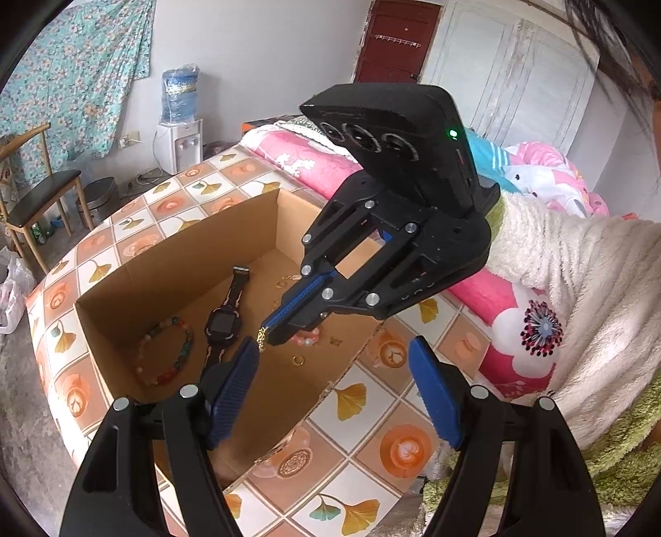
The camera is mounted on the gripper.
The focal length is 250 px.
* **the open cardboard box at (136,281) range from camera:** 0.211 meters
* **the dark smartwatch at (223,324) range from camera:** 0.279 meters
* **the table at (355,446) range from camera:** 0.226 meters
